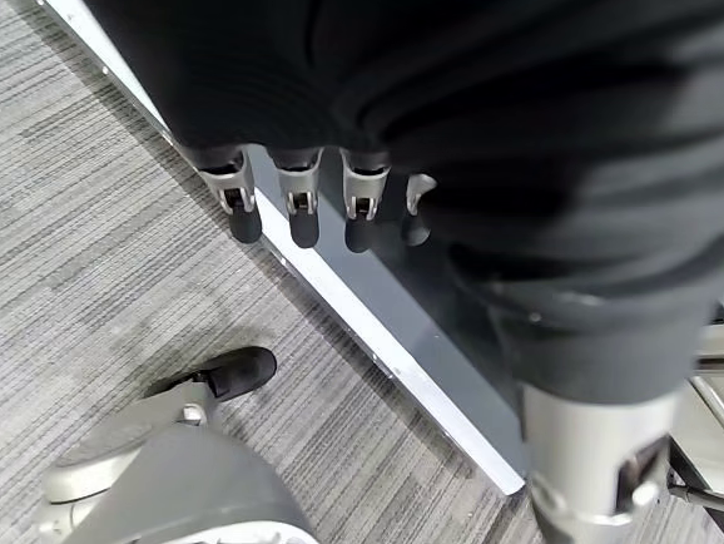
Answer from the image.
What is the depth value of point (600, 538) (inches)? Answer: ~3.6 in
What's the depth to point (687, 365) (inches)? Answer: ~2.7 in
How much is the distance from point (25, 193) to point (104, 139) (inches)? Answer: ~5.3 in
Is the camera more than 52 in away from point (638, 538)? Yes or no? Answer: No
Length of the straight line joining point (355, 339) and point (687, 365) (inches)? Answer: ~19.3 in
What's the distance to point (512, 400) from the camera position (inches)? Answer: ~23.9 in
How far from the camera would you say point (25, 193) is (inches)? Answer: ~21.9 in
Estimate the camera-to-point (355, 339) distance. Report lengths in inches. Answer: ~21.6 in
